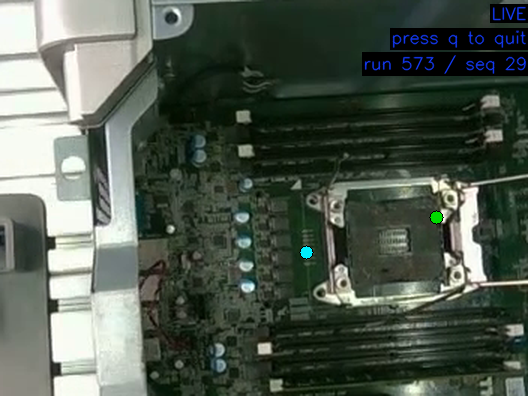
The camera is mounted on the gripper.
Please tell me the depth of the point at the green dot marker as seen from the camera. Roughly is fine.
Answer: 377 millimetres.
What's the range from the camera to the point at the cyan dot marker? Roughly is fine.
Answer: 365 millimetres.
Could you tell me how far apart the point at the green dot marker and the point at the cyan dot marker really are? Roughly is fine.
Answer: 82 millimetres.
